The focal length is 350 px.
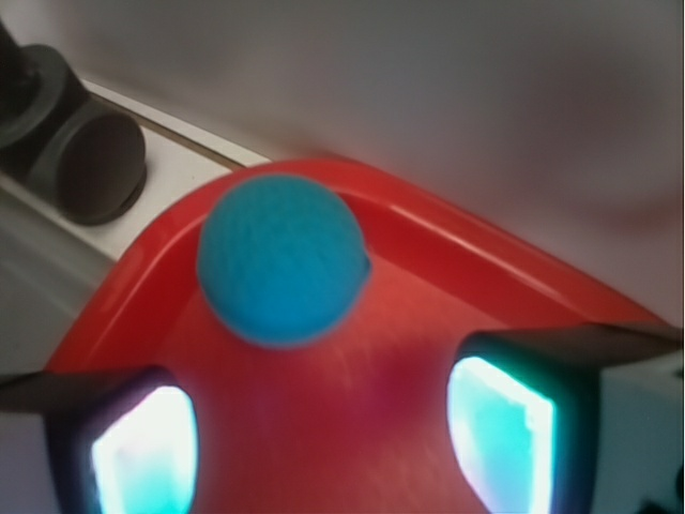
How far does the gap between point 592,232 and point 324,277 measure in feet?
0.231

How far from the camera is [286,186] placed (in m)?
0.083

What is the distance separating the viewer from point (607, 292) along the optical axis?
0.096 m

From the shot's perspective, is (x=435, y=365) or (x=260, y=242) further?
(x=435, y=365)

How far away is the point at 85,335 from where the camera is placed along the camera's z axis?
0.279 feet

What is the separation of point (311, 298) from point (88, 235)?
0.090 meters

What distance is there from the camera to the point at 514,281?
96 mm

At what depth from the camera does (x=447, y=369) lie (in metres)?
0.101

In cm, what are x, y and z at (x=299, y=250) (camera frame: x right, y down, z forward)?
(-0.6, -0.3, 7.6)

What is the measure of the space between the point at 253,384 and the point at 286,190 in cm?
5.5

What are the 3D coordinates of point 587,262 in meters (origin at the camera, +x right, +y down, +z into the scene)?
(0.074, 0.000, 0.095)

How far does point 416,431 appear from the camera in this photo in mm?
96

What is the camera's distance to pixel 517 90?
0.069 m

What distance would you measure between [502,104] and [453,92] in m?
0.011

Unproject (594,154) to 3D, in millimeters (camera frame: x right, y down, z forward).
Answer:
(57, -23, 71)

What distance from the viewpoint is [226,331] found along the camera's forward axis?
10.4cm

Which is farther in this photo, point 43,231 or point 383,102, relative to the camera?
point 43,231

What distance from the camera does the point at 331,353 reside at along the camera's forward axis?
0.102 m

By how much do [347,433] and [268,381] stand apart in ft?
0.085

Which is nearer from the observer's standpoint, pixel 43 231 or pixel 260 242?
pixel 260 242
